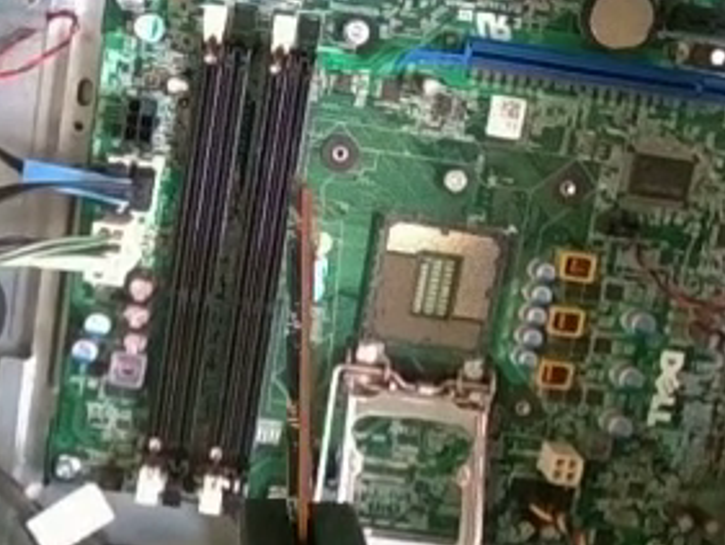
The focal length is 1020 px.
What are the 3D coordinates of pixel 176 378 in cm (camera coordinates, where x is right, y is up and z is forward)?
(-6.1, -3.4, 33.2)

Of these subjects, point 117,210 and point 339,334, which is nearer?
point 117,210

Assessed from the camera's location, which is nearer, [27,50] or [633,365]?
[27,50]

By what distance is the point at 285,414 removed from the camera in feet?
1.14

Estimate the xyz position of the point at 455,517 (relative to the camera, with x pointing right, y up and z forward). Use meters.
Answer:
(0.030, -0.083, 0.359)

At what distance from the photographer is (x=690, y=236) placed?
13.86 inches

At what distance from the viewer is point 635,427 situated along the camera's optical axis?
1.188 ft

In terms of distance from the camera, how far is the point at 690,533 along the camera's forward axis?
37.2 centimetres

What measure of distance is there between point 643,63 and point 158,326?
0.583 ft

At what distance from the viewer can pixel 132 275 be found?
0.32 m

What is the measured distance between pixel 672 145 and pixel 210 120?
0.493ft

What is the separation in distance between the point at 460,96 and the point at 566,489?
0.454 ft

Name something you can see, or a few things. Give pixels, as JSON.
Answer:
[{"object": "ram", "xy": [300, 368]}]

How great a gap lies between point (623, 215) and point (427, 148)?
2.67 inches

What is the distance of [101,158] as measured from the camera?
321 mm

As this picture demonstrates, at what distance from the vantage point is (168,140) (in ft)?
1.05

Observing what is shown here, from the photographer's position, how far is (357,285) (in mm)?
339
